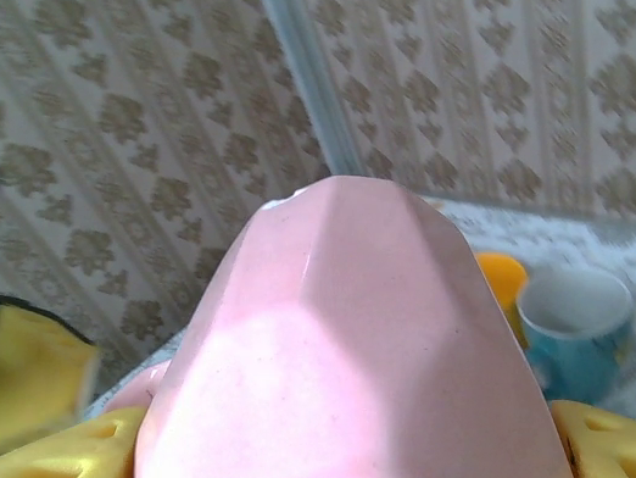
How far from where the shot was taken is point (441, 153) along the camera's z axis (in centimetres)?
75.8

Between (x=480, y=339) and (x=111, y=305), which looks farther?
(x=111, y=305)

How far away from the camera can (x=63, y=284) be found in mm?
680

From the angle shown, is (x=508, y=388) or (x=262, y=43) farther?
(x=262, y=43)

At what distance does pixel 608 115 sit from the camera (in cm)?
52.9

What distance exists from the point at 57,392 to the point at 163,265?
0.624m

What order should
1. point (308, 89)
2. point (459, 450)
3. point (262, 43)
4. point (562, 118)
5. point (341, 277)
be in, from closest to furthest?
point (459, 450), point (341, 277), point (562, 118), point (262, 43), point (308, 89)

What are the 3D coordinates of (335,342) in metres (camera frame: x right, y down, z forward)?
(0.003, 0.015, 0.068)

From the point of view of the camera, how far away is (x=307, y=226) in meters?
0.109

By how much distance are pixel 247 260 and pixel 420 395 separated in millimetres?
52

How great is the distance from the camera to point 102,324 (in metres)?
0.723

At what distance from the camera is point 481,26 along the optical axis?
1.914ft

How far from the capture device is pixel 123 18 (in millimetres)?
664

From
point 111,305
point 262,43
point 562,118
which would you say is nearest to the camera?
point 562,118

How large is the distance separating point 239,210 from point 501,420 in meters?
0.785

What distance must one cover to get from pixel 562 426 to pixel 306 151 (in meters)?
0.839

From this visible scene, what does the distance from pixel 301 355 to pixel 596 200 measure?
0.652 metres

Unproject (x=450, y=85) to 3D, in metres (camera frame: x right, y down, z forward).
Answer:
(0.187, -0.216, 0.668)

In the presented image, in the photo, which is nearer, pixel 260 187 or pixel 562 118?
pixel 562 118

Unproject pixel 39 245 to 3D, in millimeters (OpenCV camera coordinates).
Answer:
(-373, 9, 651)

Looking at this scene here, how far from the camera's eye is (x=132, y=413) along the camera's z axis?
0.295ft

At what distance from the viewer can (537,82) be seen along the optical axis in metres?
0.570

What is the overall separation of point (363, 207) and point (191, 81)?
0.695 m
